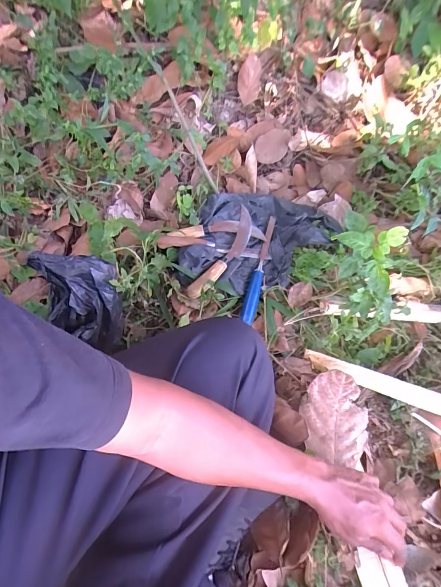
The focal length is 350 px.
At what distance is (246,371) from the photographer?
40.2 cm

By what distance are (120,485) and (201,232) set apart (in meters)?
0.440

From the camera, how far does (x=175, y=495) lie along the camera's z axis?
380 mm

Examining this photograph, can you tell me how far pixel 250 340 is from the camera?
406 millimetres

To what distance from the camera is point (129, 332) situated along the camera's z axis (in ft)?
2.036

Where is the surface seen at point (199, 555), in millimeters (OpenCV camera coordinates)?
(-23, 287, 377)

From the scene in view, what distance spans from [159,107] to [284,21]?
306 mm

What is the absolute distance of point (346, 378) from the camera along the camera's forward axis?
547 millimetres

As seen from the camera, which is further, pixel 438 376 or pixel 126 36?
pixel 126 36

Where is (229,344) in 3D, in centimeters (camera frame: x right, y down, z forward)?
(1.0, 5.9, 40.2)

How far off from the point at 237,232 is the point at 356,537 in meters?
0.498

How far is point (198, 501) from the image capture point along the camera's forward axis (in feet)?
1.265

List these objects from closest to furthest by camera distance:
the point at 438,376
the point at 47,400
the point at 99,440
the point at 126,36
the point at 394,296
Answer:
1. the point at 47,400
2. the point at 99,440
3. the point at 438,376
4. the point at 394,296
5. the point at 126,36

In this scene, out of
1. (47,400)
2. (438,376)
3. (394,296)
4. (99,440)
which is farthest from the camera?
(394,296)

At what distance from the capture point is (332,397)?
531 mm

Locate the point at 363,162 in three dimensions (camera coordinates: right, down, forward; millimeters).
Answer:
(289, -264, 697)

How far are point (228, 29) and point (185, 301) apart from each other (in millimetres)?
533

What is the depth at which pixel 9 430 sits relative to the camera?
22.6 centimetres

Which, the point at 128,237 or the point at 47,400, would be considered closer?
the point at 47,400

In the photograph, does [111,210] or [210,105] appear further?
[210,105]

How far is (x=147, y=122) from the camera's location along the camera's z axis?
724 mm

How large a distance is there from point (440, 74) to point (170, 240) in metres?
0.689

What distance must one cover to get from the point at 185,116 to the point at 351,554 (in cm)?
83.8
